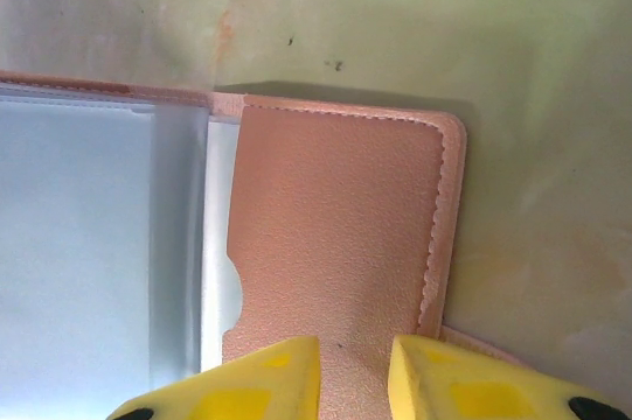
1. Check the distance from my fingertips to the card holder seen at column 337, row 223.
Close to 2.8 cm.
